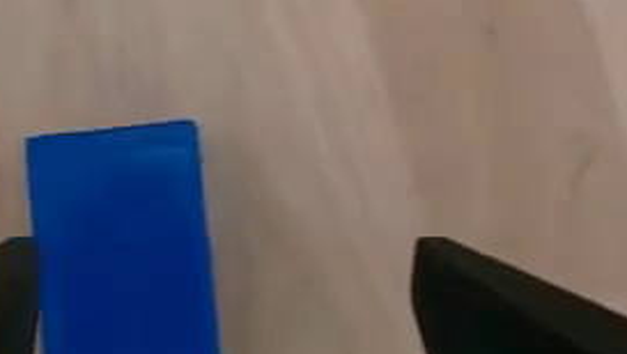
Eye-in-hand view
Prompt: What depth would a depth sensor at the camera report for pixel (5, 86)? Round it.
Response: About 6 inches

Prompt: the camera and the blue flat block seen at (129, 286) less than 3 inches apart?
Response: No

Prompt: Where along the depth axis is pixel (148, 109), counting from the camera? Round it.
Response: About 6 inches

